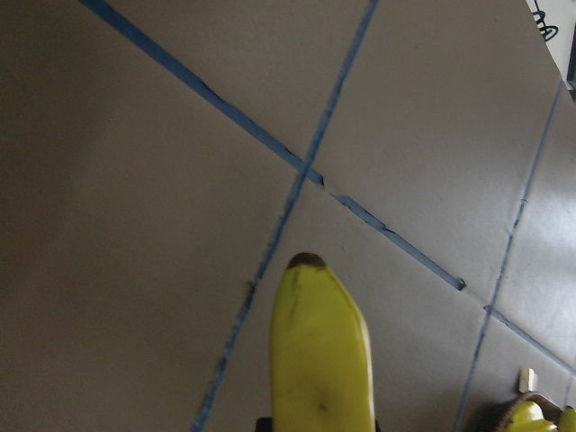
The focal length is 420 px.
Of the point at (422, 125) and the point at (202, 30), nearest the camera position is the point at (202, 30).
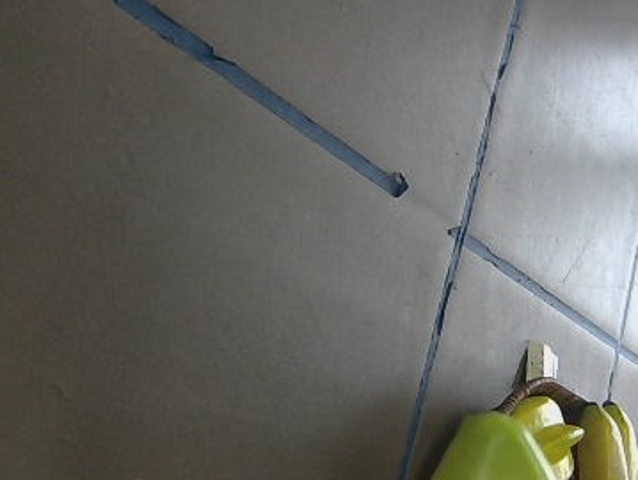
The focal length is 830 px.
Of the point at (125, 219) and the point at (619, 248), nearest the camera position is the point at (125, 219).
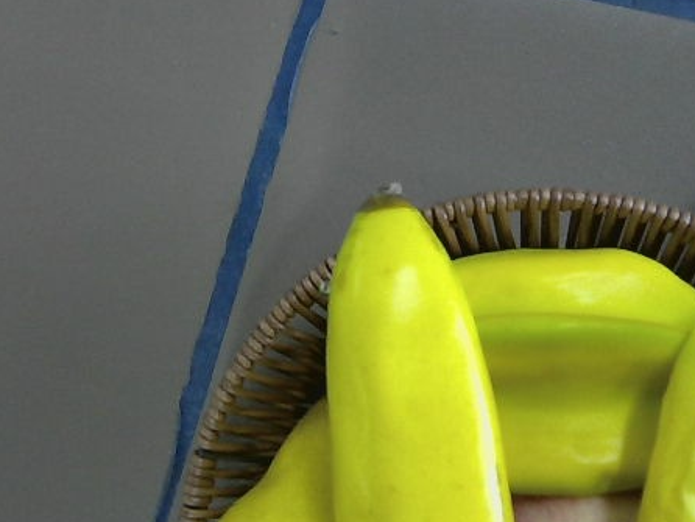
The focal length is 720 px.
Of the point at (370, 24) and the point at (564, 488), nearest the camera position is the point at (564, 488).
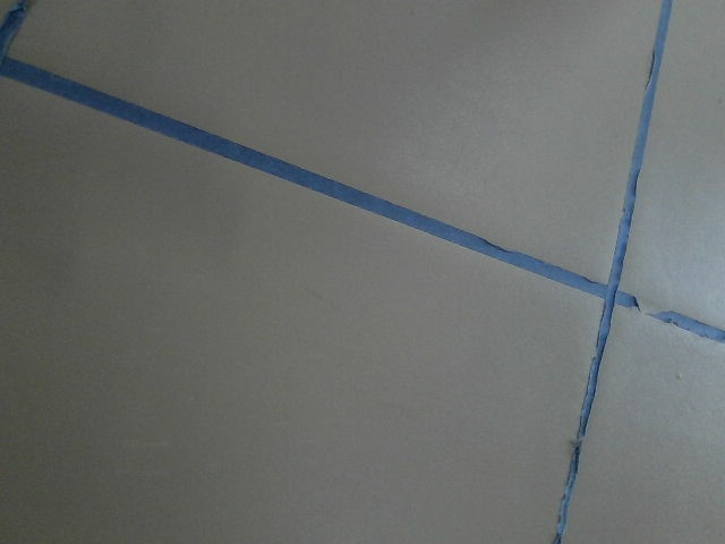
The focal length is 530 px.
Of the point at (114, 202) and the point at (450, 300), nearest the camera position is the point at (114, 202).
